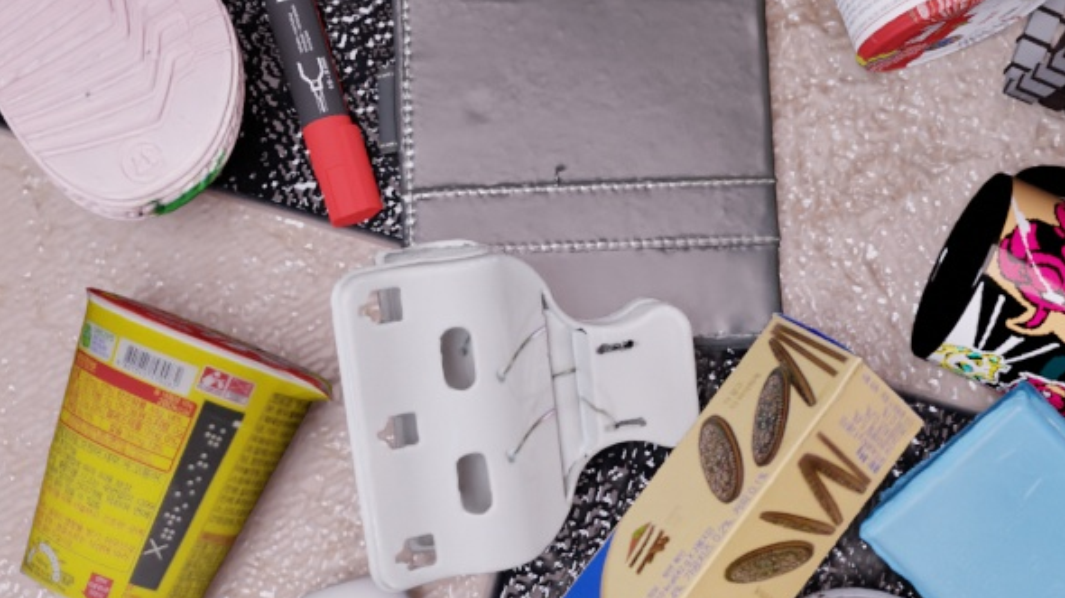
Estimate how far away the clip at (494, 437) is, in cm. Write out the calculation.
Endpoints: (346, 411), (700, 411)
True size ≈ 14.1 cm
Size in the image = 700 − 346 = 354 px
Focal length ≈ 1660 px
Depth = focal length × true size ÷ size in the image = 1660 × 14.1 ÷ 354 = 66.1 cm
